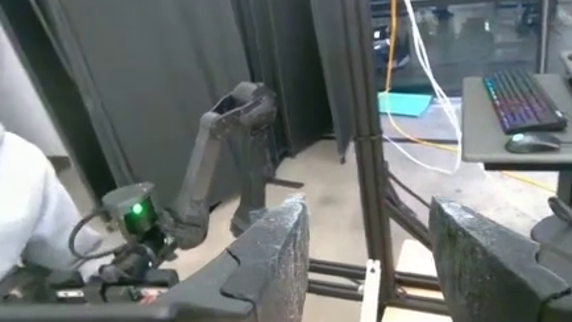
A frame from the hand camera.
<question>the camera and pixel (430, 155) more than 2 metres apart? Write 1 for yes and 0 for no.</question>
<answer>1</answer>
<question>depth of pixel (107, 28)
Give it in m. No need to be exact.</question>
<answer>2.0</answer>
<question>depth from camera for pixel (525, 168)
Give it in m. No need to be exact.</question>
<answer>1.0</answer>
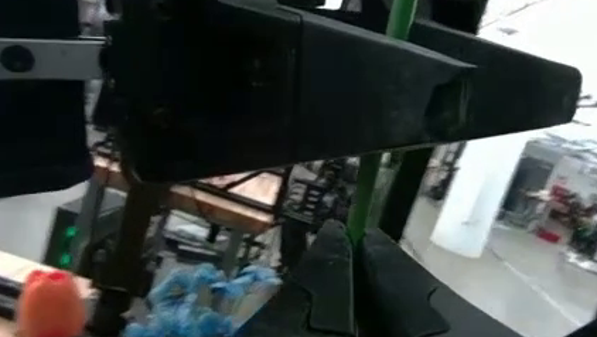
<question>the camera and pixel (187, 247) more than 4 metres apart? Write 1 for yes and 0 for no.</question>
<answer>0</answer>
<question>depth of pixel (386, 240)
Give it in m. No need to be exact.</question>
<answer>0.1</answer>
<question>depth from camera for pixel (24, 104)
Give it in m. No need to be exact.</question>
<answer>0.1</answer>
